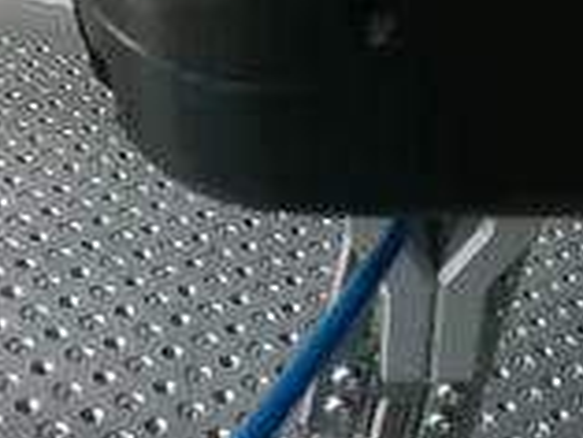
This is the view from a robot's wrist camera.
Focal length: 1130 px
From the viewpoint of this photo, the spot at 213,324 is 41.0 cm away.
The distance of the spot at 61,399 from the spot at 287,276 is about 11.7 cm.
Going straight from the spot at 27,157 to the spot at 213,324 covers 13.7 cm.
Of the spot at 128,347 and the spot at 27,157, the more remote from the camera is the spot at 27,157.
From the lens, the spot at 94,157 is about 50.7 cm away.
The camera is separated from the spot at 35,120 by 52.8 cm.
